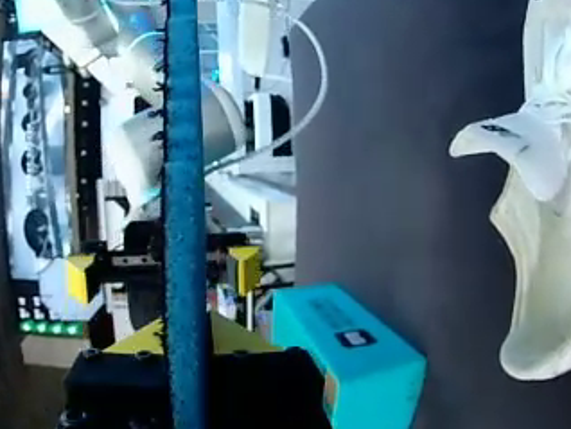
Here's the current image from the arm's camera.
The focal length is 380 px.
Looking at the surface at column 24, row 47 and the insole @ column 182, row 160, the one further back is the surface at column 24, row 47.
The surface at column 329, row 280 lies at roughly 2.8 feet from the camera.
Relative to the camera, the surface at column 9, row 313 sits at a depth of 17.7 feet.
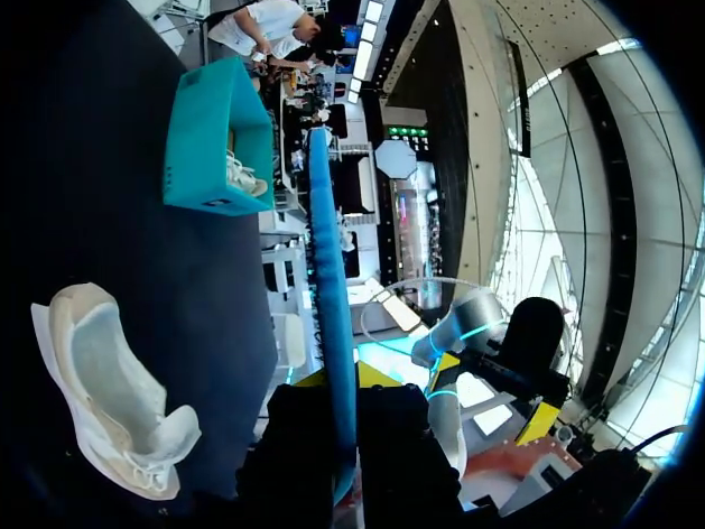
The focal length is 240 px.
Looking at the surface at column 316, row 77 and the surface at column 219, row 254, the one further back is the surface at column 316, row 77.
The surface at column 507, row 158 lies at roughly 15.1 feet from the camera.
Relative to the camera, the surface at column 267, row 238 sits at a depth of 11.4 feet.
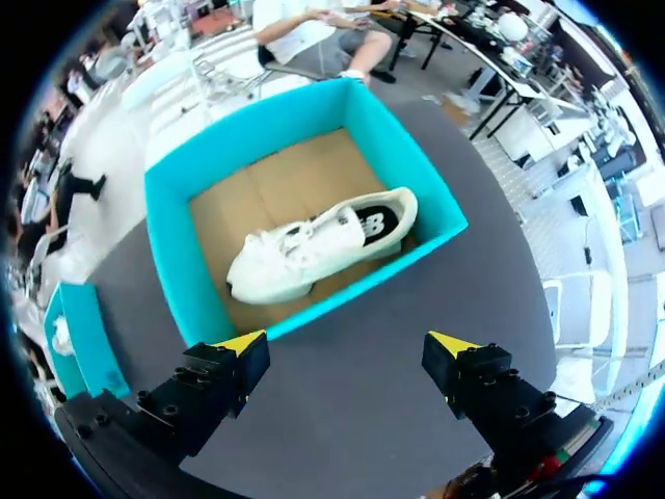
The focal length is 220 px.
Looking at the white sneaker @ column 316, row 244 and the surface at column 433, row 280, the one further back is the surface at column 433, row 280.
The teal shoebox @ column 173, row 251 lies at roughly 0.8 feet from the camera.
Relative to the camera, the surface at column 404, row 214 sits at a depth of 0.9 feet.
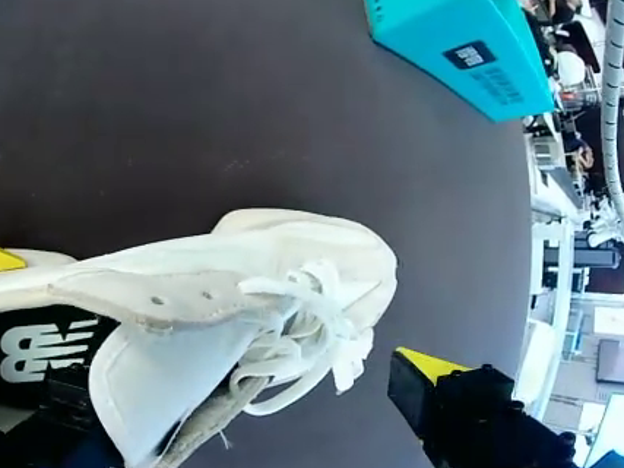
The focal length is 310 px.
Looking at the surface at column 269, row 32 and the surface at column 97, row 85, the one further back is the surface at column 269, row 32.
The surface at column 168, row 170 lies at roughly 0.6 feet from the camera.
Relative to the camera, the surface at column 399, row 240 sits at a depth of 1.0 feet.
